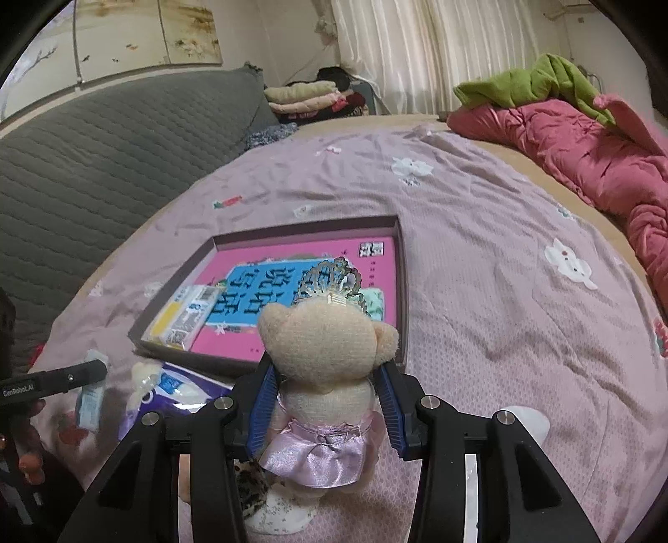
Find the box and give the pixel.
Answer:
[401, 267]

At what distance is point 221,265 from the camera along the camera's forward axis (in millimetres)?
367

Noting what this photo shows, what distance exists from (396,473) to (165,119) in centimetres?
118.2

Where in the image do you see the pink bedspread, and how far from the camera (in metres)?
[480, 272], 0.248 metres

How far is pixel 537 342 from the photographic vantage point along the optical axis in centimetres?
17.1

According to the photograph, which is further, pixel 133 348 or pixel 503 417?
pixel 133 348

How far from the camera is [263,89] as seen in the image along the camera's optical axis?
1382 mm

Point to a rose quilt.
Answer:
[585,159]

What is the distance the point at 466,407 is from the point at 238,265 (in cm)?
33.1

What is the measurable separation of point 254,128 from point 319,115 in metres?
0.523

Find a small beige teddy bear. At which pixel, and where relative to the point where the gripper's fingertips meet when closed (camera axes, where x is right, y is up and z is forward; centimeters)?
[326,347], offset (-0.2, 1.3, -3.3)

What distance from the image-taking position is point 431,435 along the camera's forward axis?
0.205 ft

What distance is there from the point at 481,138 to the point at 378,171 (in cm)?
57.2

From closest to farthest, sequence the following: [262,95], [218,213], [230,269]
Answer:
[230,269] → [218,213] → [262,95]

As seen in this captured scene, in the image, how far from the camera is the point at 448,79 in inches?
66.93

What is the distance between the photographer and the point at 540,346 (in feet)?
0.551

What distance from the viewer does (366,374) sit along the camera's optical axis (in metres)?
0.101

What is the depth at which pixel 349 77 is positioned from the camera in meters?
1.945

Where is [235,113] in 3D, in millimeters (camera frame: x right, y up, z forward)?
(-517, 945, 1116)

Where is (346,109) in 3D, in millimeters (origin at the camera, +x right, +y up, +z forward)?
(120, 1274, 1540)

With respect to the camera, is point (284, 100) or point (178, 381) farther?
point (284, 100)
